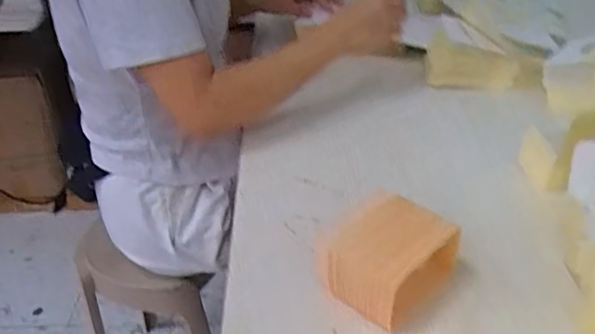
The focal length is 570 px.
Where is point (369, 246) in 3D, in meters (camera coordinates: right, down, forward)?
(0.062, 0.068, 0.492)

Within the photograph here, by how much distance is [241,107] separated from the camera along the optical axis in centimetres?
78.4

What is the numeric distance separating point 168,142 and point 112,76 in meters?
0.146

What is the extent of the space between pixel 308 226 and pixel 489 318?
20.0 centimetres

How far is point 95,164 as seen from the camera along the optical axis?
871mm

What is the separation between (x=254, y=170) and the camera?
0.678 meters

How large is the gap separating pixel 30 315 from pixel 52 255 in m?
0.203

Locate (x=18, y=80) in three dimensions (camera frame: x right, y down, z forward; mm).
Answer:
(-801, -248, 1616)

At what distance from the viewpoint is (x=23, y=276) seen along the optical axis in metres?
1.584

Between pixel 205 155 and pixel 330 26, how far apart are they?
10.59 inches

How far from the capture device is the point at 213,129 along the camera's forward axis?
0.820m

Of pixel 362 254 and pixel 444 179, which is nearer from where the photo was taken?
pixel 362 254

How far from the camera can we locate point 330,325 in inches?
19.83

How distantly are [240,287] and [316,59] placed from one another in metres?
0.341

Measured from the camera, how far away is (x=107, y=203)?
882 millimetres

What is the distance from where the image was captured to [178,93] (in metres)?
0.749

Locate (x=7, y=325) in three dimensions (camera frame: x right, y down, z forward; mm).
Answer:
(-758, 414, 1450)

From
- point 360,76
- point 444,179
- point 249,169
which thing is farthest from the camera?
point 360,76

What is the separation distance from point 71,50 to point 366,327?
0.564 meters

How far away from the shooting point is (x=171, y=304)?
92.3 cm

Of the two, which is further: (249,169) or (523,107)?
(523,107)

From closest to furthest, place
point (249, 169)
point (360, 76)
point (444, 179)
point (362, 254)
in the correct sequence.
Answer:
point (362, 254)
point (249, 169)
point (444, 179)
point (360, 76)

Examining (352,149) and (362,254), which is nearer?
(362,254)
